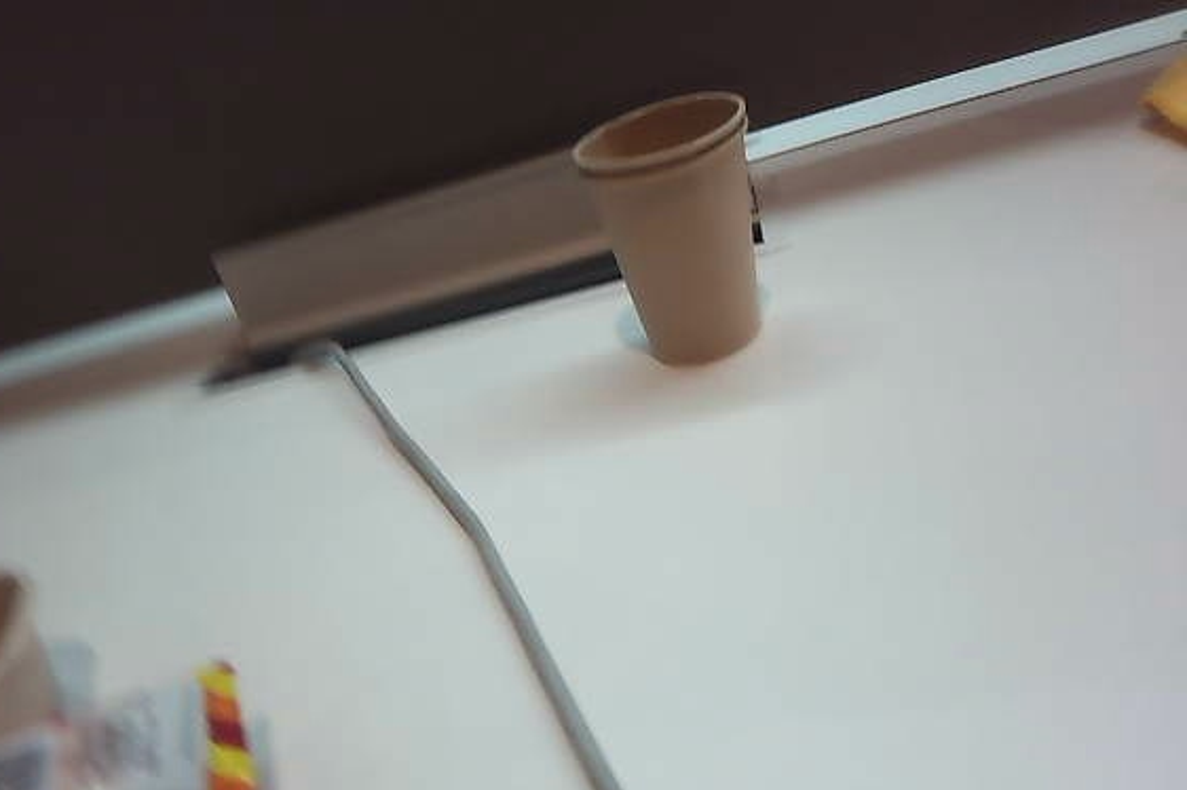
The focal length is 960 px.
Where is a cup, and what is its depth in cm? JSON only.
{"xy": [679, 227], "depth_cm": 40.1}
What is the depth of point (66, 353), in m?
0.819
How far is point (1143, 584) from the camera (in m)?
0.262
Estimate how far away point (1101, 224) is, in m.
0.426
